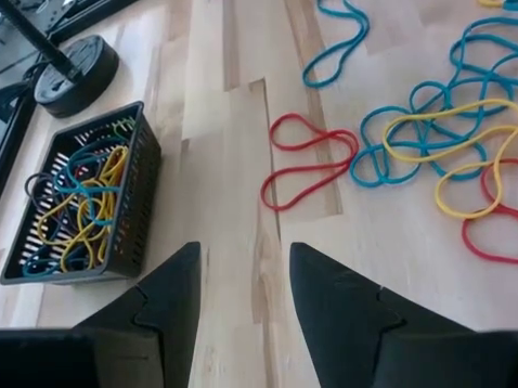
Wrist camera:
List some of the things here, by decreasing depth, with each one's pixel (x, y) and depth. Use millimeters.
- black round stand base: [98, 62]; 444 mm
- blue cord: [82, 156]; 333 mm
- yellow cord: [111, 173]; 294 mm
- blue cord: [72, 258]; 282 mm
- black plastic basket: [125, 251]; 256 mm

